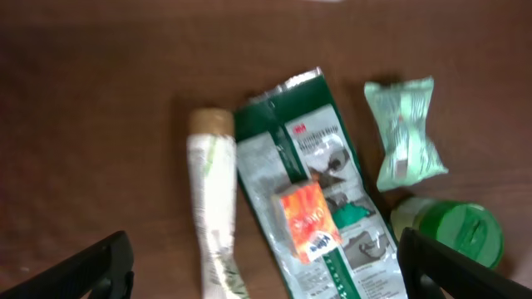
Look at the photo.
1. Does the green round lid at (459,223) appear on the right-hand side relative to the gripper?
Yes.
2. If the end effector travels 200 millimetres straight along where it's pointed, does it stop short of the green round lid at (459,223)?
No.
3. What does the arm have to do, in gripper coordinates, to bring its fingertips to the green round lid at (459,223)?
Right by 179 millimetres; down by 98 millimetres; forward by 122 millimetres.
